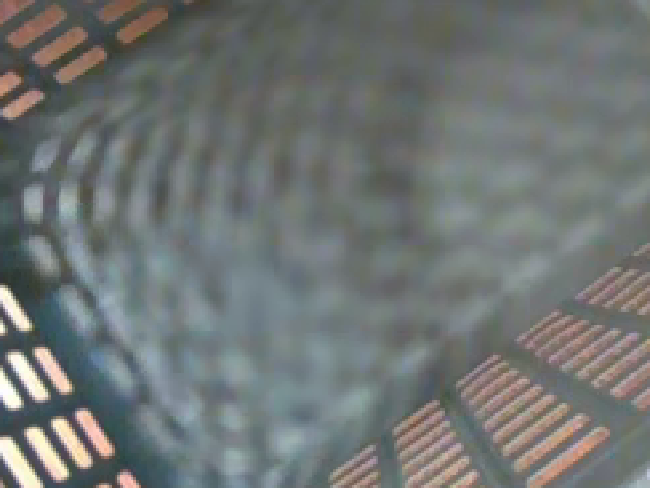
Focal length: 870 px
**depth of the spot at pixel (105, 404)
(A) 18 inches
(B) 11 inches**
A

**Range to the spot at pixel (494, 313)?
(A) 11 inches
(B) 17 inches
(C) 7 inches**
B

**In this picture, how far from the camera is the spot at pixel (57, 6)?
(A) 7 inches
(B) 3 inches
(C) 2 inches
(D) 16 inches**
D

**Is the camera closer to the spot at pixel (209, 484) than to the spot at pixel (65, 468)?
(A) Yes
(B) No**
B

